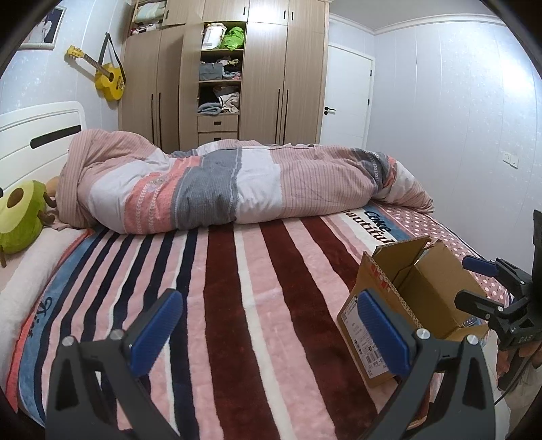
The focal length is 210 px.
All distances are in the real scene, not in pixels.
The spot at pixel (313, 202) to the spot at pixel (328, 370), how far? 50.9 centimeters
Could you figure out which of the spot at pixel (313, 202) and the spot at pixel (315, 359) is farther away? the spot at pixel (313, 202)
Estimate the camera's range to the spot at pixel (250, 244). 54.9 centimeters
Find which of the spot at pixel (182, 227) and the spot at pixel (328, 370) lies farther from the camera. the spot at pixel (182, 227)
Quick one: depth of the spot at pixel (205, 62)? 152.0 centimeters
Roughly how far is the spot at pixel (205, 62) from the spot at pixel (330, 172) in the actual scene? 191.3 centimeters
